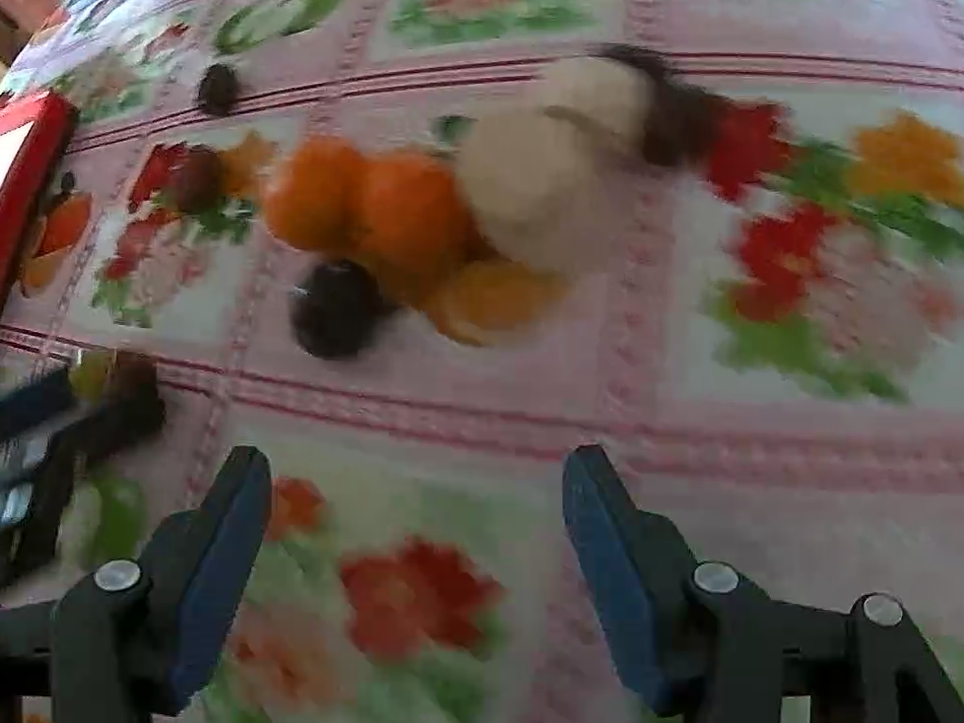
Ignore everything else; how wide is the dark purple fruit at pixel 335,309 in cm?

Somewhere near 2.8 cm.

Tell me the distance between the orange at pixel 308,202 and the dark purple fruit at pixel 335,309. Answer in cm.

I'd say 3.4 cm.

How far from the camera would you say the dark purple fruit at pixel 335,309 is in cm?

16.3 cm or so.

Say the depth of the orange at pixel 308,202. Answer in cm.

The orange at pixel 308,202 sits about 17.3 cm away.

